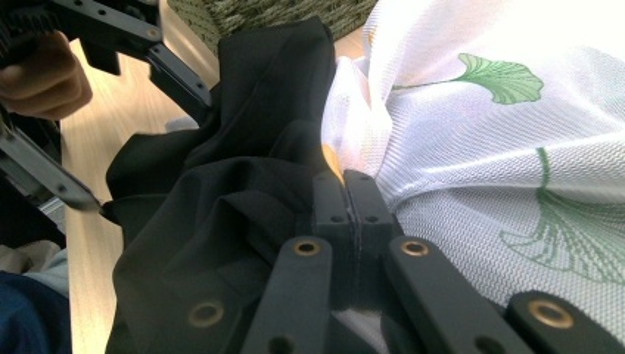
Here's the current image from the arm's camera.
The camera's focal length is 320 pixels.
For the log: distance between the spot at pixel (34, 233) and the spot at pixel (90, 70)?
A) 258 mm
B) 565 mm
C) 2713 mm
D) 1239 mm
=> A
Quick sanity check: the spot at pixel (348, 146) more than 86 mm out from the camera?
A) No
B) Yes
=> B
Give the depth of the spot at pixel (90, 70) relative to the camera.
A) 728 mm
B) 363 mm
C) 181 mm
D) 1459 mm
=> B
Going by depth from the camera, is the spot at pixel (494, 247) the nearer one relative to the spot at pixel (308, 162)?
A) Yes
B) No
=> A
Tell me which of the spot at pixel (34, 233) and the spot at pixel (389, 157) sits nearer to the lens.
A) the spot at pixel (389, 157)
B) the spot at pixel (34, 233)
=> A
